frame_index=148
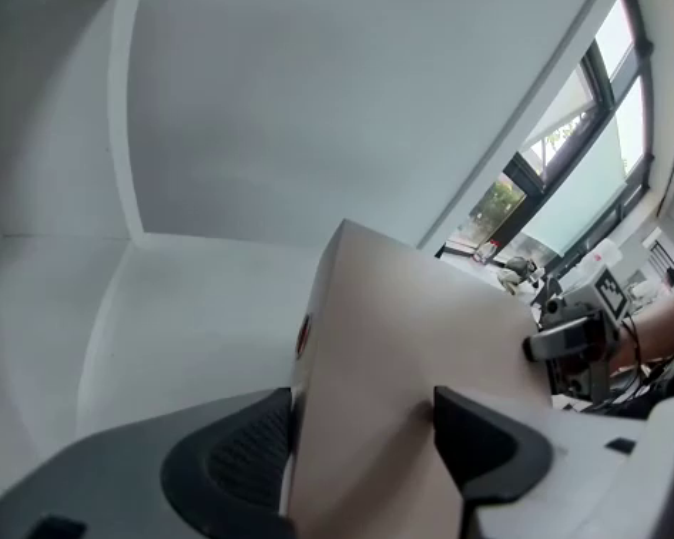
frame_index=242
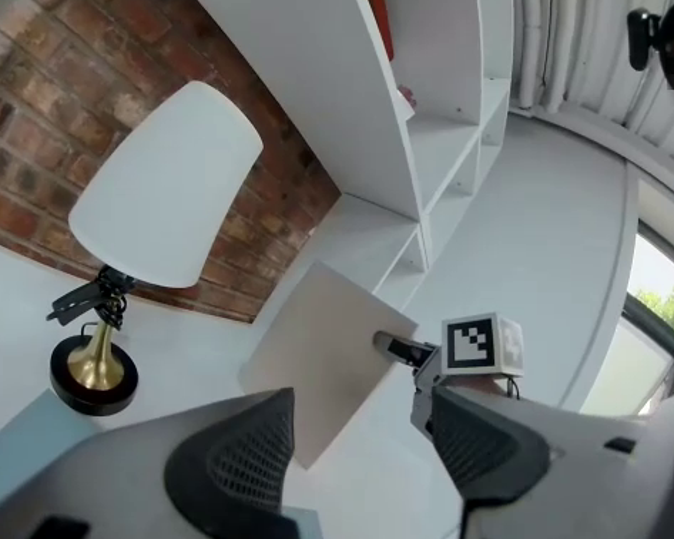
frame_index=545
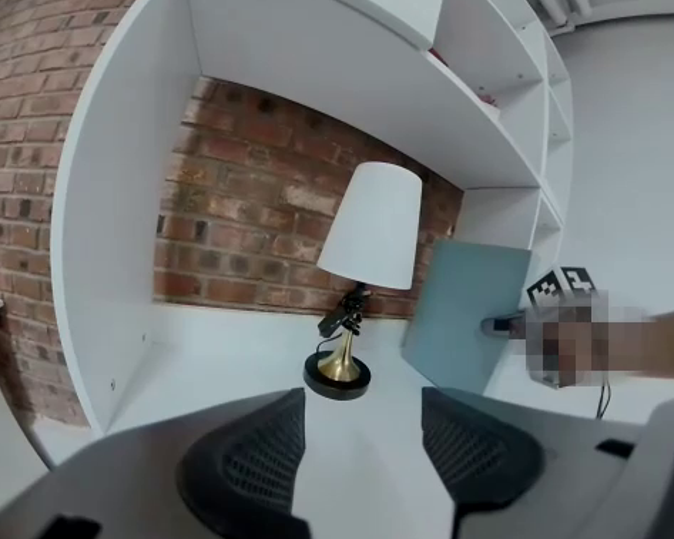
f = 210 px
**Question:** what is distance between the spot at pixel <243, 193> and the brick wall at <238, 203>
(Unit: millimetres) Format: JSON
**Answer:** {"estimate_mm": 23}

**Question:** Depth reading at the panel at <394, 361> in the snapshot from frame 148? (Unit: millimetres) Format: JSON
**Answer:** {"estimate_mm": 94}

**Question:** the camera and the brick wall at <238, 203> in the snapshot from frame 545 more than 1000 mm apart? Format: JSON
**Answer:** {"estimate": false}

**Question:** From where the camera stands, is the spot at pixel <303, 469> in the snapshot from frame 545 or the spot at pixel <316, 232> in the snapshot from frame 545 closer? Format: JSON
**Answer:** {"estimate": "spot at pixel <303, 469> in the snapshot from frame 545"}

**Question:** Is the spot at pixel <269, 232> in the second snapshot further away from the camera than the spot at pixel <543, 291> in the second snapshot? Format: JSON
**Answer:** {"estimate": false}

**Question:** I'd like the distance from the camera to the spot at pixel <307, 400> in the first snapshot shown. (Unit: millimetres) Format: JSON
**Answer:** {"estimate_mm": 78}

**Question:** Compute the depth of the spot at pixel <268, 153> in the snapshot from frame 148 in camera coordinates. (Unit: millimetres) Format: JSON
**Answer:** {"estimate_mm": 479}

